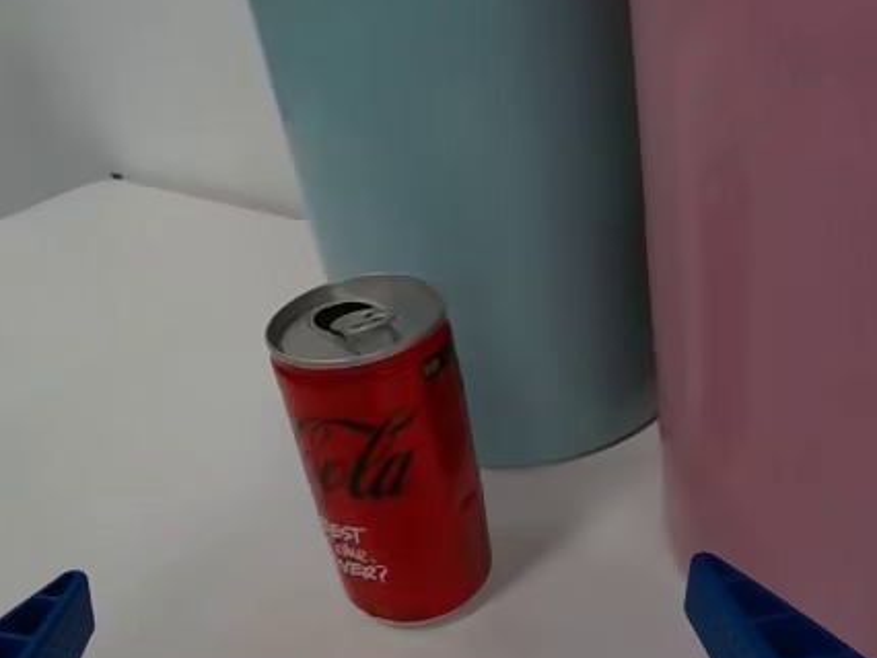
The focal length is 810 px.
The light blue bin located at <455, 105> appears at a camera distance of 245 millimeters.
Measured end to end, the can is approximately 110 millimeters.
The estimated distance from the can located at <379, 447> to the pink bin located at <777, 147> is 120 millimeters.
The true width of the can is 49 millimeters.
